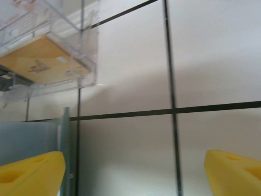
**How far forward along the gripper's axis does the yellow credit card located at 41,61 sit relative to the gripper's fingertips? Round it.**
9 centimetres

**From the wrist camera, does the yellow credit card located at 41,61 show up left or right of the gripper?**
Left

